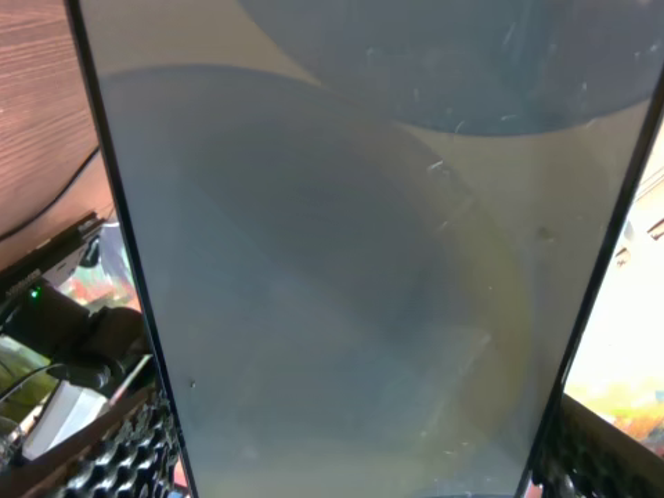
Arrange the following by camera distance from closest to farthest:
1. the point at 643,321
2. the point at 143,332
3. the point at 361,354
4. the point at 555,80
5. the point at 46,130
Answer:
the point at 555,80 < the point at 361,354 < the point at 46,130 < the point at 143,332 < the point at 643,321

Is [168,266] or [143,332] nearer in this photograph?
[168,266]

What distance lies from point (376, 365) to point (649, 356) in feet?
4.22

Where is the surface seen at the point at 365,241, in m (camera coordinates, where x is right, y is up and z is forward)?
(0.005, 0.001, 0.069)

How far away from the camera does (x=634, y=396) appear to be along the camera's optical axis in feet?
3.73

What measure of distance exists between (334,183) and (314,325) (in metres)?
0.03

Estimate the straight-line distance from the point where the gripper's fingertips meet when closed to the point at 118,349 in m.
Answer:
0.45

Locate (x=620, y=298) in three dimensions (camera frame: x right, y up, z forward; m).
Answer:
(0.672, -0.115, 0.993)

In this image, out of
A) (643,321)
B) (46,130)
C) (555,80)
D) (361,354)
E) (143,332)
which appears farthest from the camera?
(643,321)

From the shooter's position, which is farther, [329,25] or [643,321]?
[643,321]

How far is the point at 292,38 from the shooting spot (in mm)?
58

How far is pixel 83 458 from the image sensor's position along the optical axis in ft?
0.22

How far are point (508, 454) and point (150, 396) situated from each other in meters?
0.07

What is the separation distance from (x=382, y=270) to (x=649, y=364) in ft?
4.33

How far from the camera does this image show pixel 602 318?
1031 millimetres

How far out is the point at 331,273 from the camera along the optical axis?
7.2cm

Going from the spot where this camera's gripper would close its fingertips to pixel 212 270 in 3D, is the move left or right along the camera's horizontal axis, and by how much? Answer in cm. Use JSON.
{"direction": "left", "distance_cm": 2.6}

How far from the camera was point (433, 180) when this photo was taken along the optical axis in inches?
2.52

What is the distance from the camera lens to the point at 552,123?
2.30 inches

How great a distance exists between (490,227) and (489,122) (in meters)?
0.02

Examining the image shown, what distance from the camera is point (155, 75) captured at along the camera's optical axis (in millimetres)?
62

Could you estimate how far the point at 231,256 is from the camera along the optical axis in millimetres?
73

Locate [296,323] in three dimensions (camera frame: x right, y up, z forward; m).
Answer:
(-0.006, -0.013, 0.077)

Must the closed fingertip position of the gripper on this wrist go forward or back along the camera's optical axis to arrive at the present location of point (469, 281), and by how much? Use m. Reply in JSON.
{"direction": "back", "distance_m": 0.025}

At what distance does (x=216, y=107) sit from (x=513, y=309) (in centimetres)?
5.5

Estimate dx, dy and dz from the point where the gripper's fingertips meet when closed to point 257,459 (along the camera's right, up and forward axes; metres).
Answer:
(-0.022, -0.010, -0.001)
